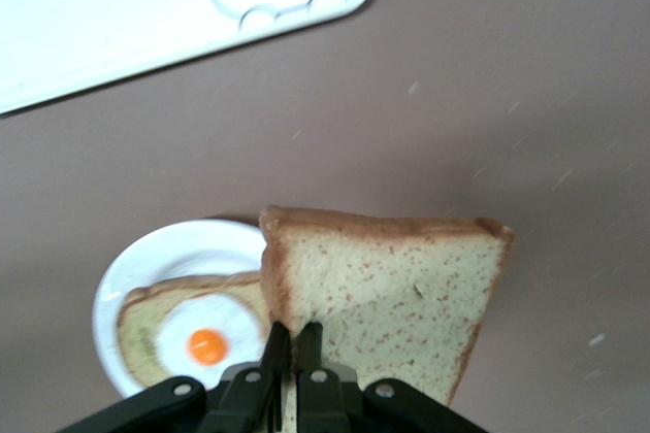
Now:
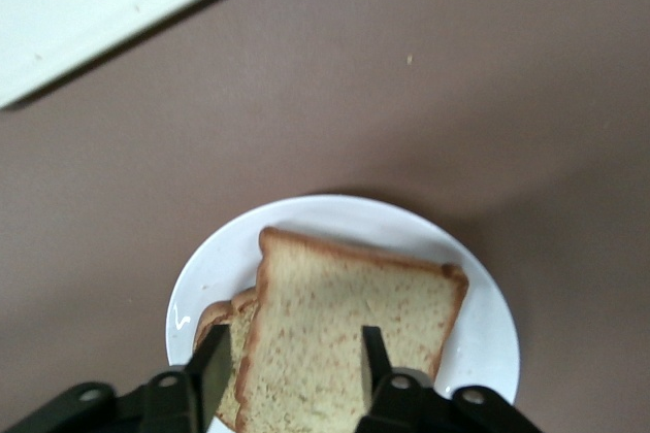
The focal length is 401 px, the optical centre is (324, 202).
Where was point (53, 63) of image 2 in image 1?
[34, 92]
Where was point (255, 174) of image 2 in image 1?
[180, 198]
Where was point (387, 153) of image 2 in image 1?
[275, 198]
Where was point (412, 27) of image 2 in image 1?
[300, 116]
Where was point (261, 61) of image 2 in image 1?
[194, 120]
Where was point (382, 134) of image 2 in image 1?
[273, 184]
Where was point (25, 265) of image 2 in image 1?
out of view
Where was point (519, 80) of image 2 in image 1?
[367, 164]
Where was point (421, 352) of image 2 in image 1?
hidden
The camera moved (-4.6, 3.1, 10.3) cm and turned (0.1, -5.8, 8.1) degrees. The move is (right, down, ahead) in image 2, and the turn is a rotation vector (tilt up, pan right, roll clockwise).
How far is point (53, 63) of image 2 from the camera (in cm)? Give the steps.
Same point in image 1: (34, 92)
Lens distortion: small
Corrected for the turn = (34, 92) rotated by (-0.1, 5.8, -8.1) degrees = (80, 136)
Disparity in y = 136 - 63 = 73 px
Pixels from centre = 136 - 202 = -66 px
Depth = (focal length * move down - pixels from centre * move ahead) / disparity = (401 * 3.1 - (-66) * 10.3) / 73 = (1243.1 - (-679.8)) / 73 = 1922.9 / 73 = 26.3 cm
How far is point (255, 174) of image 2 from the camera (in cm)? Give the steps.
Same point in image 1: (180, 198)
Lens distortion: small
Corrected for the turn = (180, 198) rotated by (-0.1, 5.8, -8.1) degrees = (225, 216)
Disparity in y = 216 - 174 = 42 px
Pixels from centre = 216 - 202 = 14 px
Depth = (focal length * move down - pixels from centre * move ahead) / disparity = (401 * 3.1 - 14 * 10.3) / 42 = (1243.1 - 144.2) / 42 = 1098.9 / 42 = 26.2 cm
